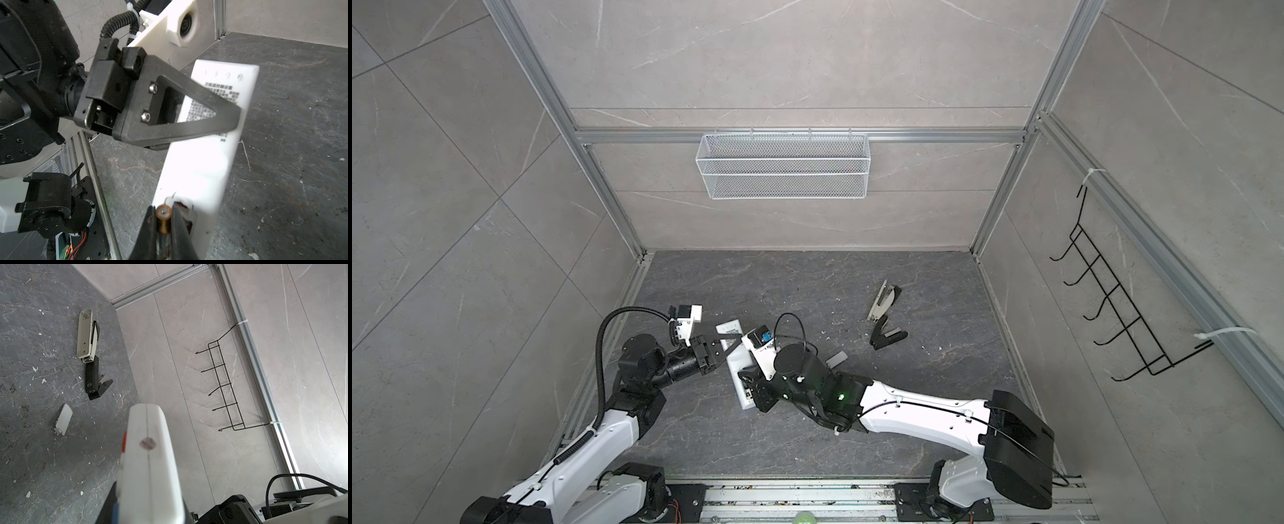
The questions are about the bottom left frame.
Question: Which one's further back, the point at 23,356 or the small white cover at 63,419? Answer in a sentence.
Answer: Ranking the point at 23,356 and the small white cover at 63,419 by depth, the farther comes out as the small white cover at 63,419.

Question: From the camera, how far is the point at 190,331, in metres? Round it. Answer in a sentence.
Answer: The camera sees the point at 190,331 at a depth of 0.83 metres.

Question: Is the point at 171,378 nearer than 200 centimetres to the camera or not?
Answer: yes

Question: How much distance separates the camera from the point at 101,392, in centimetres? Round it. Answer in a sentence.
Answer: The range from the camera to the point at 101,392 is 45 centimetres.

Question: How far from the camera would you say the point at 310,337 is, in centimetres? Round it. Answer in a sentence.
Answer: Relative to the camera, the point at 310,337 sits at a depth of 78 centimetres.

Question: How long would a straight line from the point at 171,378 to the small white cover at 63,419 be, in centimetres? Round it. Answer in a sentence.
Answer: Going straight from the point at 171,378 to the small white cover at 63,419 covers 56 centimetres.

